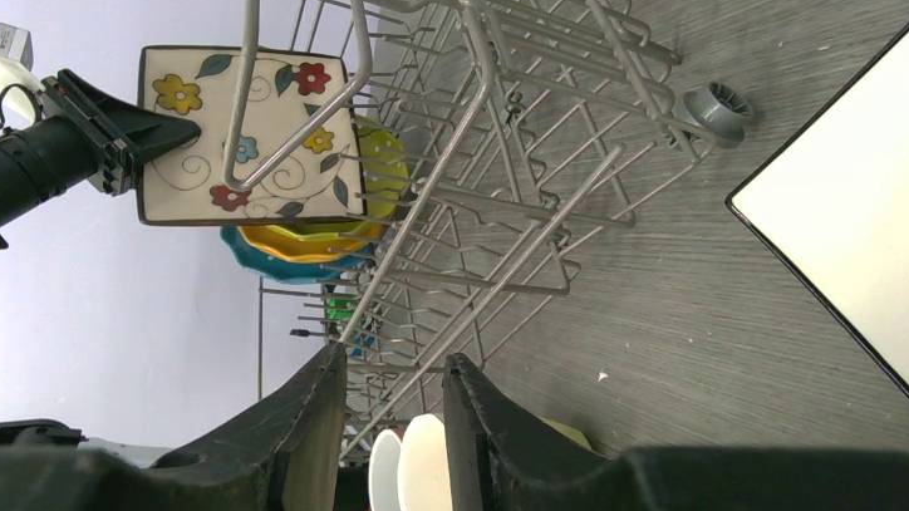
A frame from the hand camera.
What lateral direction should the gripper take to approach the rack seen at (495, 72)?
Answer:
Right.
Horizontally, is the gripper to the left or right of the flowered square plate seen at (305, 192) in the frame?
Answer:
Right.
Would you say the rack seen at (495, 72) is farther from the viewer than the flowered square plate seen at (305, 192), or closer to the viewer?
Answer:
Closer.
